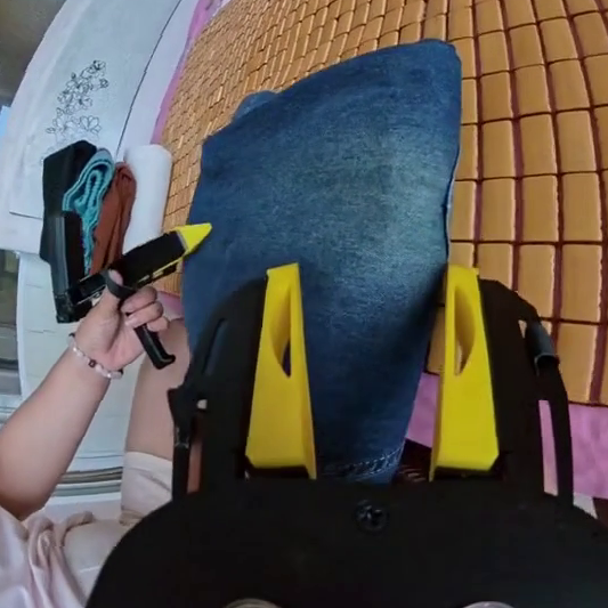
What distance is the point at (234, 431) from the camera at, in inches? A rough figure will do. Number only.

3

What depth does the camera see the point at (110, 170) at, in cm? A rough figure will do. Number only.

59

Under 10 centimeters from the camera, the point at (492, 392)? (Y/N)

Y

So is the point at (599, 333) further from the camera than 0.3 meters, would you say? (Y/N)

N

